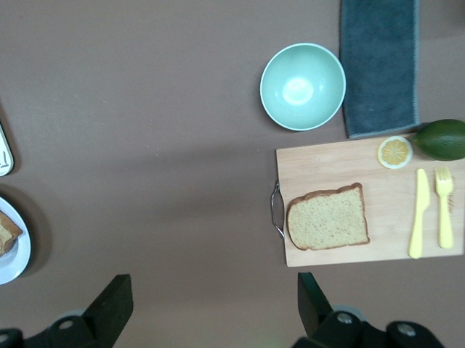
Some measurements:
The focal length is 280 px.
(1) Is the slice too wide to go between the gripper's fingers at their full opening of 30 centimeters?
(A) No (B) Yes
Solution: A
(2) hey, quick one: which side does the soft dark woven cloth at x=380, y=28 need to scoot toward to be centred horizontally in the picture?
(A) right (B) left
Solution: B
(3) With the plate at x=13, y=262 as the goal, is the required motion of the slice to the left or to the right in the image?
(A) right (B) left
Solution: B
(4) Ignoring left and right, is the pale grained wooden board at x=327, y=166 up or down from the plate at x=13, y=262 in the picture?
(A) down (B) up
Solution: B
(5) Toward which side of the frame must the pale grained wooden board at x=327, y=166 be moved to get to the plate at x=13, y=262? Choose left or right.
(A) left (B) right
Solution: A
